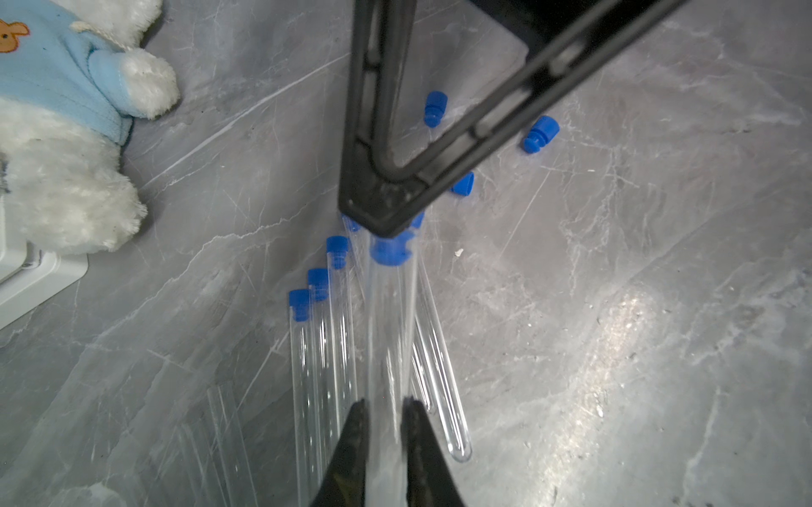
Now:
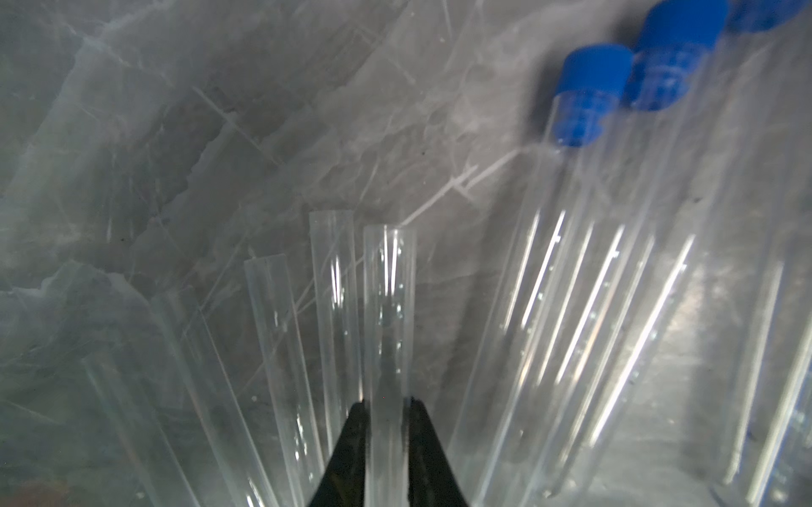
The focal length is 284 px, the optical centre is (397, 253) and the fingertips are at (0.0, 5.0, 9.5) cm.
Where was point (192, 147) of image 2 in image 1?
[147, 380]
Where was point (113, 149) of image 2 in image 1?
[100, 399]
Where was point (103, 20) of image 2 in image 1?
[97, 333]
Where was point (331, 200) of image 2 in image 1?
[221, 379]
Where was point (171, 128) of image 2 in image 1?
[135, 375]
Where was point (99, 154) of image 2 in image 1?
[90, 405]
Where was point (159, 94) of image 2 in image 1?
[128, 359]
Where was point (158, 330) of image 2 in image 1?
out of view
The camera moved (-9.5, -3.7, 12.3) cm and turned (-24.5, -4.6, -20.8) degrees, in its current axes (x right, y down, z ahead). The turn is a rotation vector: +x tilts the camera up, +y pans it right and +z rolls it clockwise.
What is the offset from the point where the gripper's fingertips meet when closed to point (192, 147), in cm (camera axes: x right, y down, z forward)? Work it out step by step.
In image 1: (147, 380)
Lens distortion: small, but non-square pixels can throw off triangulation
Depth ~ 12.0 cm
Right of the camera ~ -8.7 cm
Down from the camera ~ -4.2 cm
From the fingertips = (right, down, depth) - fingertips = (-8.7, -4.2, 12.0) - (0.0, 5.0, 9.5) = (-8.7, -9.2, 2.5) cm
Between the fingers? no
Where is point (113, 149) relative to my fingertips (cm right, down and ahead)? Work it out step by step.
In image 1: (100, 399)
Lens distortion: small, but non-square pixels can throw off triangulation
Depth ~ 13.2 cm
Right of the camera ~ -13.2 cm
Down from the camera ~ -4.6 cm
From the fingertips = (right, down, depth) - fingertips = (-13.2, -4.6, 13.2) - (0.0, 5.0, 9.5) = (-13.2, -9.6, 3.7) cm
Between the fingers? no
